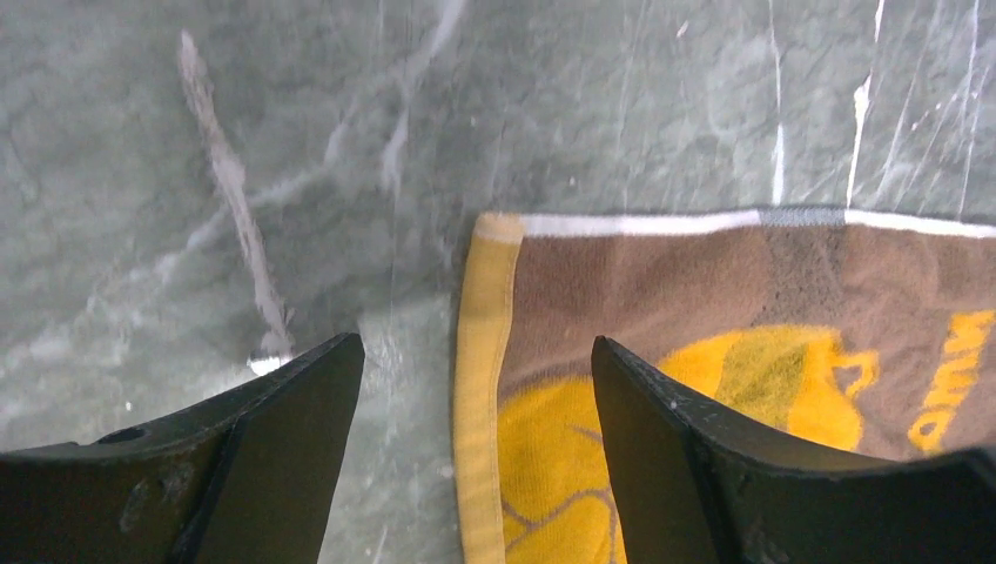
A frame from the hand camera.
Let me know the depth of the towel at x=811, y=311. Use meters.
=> 0.223
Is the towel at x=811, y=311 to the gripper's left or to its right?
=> right
